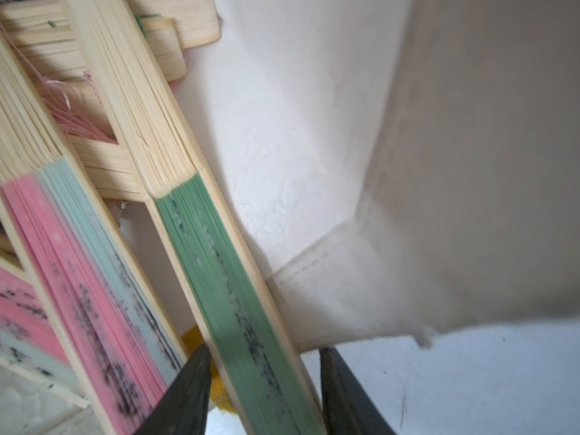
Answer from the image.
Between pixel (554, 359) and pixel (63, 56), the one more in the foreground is pixel (63, 56).
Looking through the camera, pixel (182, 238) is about 9.5 cm away.
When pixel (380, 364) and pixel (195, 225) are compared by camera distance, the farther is pixel (380, 364).
